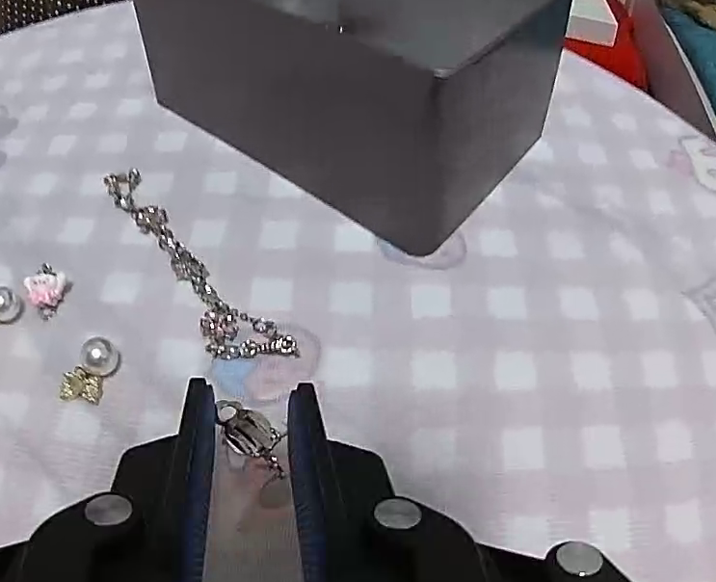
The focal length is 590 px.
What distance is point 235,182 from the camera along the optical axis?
0.21 metres

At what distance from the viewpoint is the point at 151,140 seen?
0.732 feet

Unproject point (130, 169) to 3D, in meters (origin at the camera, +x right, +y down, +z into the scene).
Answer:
(-0.086, -0.047, 0.213)

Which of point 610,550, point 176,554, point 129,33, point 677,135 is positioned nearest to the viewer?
point 176,554

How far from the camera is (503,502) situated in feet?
0.47

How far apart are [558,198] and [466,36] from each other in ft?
0.25

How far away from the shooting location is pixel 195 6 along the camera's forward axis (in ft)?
0.58

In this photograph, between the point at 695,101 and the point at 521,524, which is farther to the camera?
the point at 695,101

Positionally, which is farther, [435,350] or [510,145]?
[510,145]

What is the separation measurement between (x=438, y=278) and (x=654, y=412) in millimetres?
80

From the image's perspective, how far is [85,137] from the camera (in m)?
0.23

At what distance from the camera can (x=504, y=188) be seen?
8.33 inches

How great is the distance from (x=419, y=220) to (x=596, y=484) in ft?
0.30

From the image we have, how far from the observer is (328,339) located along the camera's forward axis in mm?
172

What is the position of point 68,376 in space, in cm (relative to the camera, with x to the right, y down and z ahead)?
(-8.3, 2.6, 15.8)

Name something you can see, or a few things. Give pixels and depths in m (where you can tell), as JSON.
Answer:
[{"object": "round table", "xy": [585, 357], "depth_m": 0.170}, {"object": "tiny pink charm", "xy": [45, 292], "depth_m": 0.168}, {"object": "silver chain", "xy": [185, 266]}, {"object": "dark grey open box", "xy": [344, 107], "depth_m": 0.165}]

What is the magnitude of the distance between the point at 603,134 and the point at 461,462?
158 millimetres

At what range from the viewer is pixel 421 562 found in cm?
7.3
